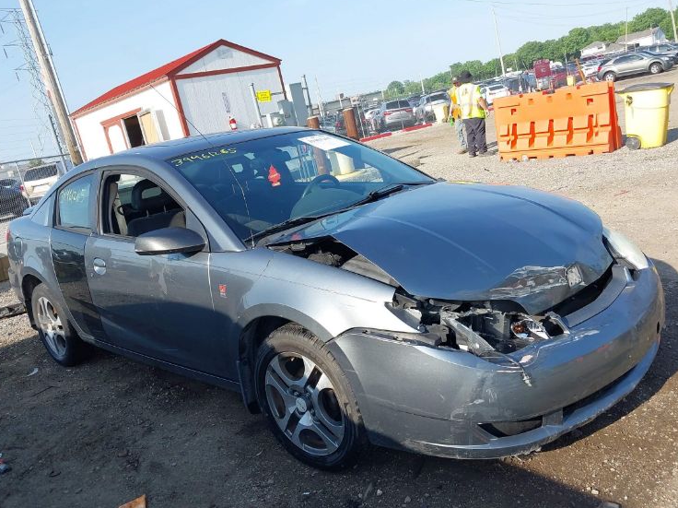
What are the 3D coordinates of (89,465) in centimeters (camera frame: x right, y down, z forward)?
(-149, 126, 364)

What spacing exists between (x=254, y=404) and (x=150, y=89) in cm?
1868

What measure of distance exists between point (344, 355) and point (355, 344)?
3.4 inches

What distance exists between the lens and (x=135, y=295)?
3838mm

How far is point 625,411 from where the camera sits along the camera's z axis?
3073 mm

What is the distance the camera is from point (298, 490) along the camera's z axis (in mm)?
2983

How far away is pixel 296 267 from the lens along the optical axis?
2.97 metres

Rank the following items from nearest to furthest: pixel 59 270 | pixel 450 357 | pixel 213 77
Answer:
1. pixel 450 357
2. pixel 59 270
3. pixel 213 77

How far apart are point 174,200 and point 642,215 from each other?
16.5 ft

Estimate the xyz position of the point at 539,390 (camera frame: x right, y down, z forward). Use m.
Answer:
(0.80, 0.55, 2.44)

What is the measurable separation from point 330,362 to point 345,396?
17cm

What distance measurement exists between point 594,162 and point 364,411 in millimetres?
8402

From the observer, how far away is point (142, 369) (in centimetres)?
496

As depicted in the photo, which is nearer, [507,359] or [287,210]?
[507,359]

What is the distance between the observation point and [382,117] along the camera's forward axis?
1204 inches

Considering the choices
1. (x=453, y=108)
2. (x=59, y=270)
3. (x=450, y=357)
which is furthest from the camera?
(x=453, y=108)

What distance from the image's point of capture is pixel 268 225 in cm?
342

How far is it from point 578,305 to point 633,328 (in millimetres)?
250

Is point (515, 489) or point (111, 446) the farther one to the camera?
point (111, 446)

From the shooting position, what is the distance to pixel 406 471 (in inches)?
117

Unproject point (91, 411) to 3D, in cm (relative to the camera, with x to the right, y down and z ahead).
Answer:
(-176, 112, 435)

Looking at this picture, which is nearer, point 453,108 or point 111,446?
point 111,446

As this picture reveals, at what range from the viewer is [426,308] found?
2.65 meters
